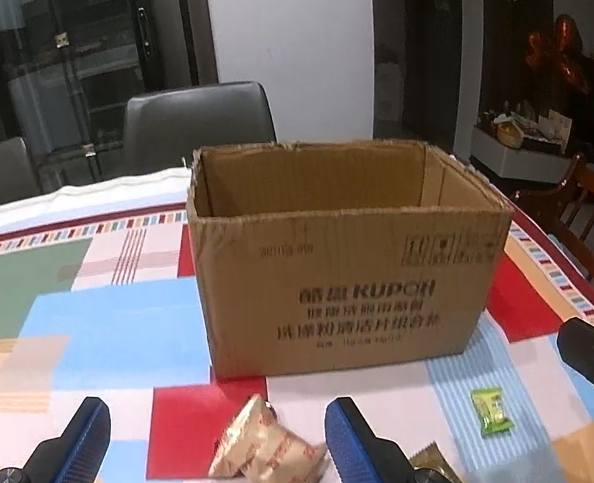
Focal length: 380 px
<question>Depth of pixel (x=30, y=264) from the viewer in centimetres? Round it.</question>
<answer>45 cm.</answer>
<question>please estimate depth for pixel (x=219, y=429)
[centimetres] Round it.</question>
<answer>26 cm.</answer>
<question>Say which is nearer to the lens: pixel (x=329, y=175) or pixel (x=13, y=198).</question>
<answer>Pixel (x=329, y=175).</answer>
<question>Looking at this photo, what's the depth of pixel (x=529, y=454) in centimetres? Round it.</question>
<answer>24 cm.</answer>
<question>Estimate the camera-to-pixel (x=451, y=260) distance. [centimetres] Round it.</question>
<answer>26 cm.</answer>
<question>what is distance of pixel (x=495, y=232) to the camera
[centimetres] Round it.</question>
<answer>25 cm.</answer>
